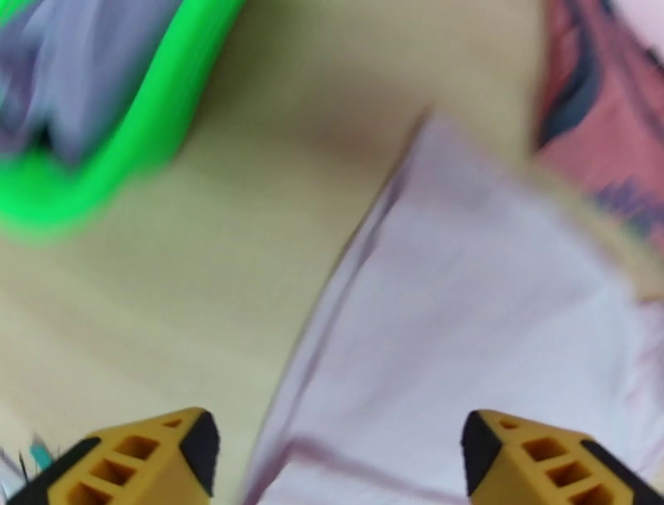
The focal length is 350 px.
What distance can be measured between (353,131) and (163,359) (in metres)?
0.183

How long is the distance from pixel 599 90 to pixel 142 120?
27.6 cm

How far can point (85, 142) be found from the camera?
4.96 inches

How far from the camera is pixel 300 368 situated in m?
0.198

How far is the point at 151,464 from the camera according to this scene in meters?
0.057

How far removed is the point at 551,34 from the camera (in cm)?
18.9

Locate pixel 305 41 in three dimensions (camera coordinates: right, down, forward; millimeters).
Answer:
(-21, -139, 189)

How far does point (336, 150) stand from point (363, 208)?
1.45 inches

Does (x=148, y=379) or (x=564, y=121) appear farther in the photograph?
(x=148, y=379)

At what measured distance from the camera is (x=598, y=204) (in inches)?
7.93

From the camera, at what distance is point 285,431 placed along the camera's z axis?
200 millimetres

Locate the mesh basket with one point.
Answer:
[158, 125]

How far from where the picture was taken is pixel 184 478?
0.068 m

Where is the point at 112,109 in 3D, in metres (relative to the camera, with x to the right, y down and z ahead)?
(-0.111, -0.073, 0.129)

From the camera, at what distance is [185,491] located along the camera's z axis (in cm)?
6.7

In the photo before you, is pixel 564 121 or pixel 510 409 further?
pixel 510 409

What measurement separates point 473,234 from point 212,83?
0.188m
